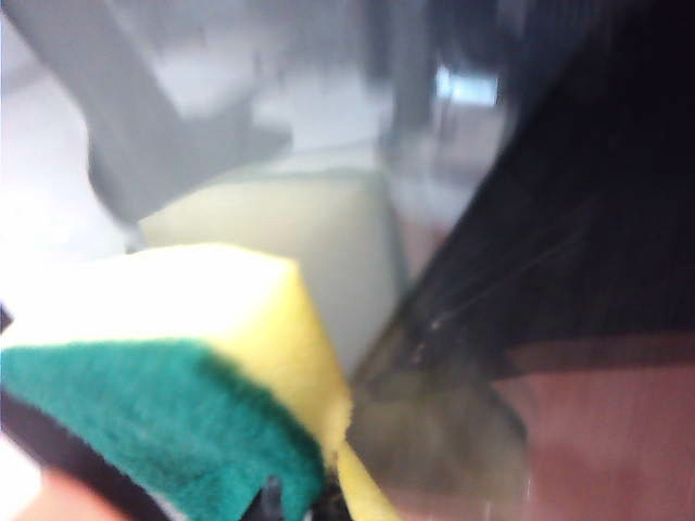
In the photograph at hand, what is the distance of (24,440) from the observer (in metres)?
0.536

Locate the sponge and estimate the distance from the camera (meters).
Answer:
(164, 403), 0.103 meters

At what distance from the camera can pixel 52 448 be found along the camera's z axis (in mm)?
533

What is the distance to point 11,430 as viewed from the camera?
1.756 feet

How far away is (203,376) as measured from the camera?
98 mm

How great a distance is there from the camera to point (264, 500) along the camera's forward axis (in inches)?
3.26

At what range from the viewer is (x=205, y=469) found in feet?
0.370

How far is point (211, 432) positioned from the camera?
4.05 inches

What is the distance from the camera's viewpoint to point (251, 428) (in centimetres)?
9.9

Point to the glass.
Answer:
[565, 240]
